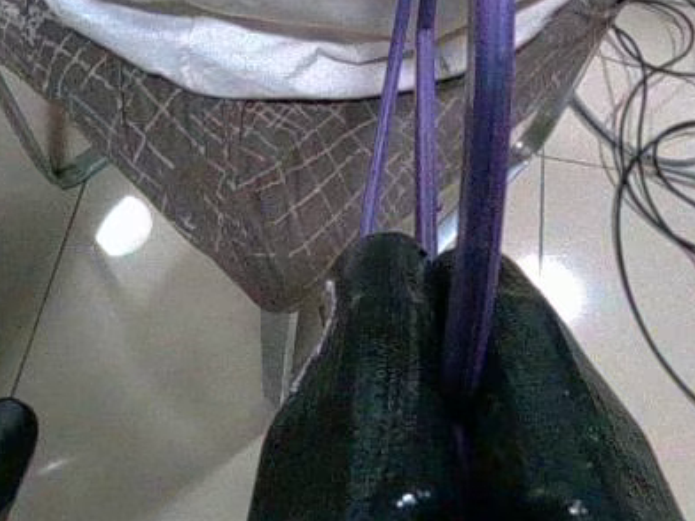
the depth at pixel (x=68, y=431)?
74.6 centimetres.
camera to pixel (x=493, y=174) distance pls
6.1 centimetres.
Let me know whether pixel (x=140, y=295) is farther from the camera than 200 centimetres. (yes/no)
No.
Compare the depth of pixel (x=132, y=268) and pixel (x=428, y=279). Which is farther?
Pixel (x=132, y=268).
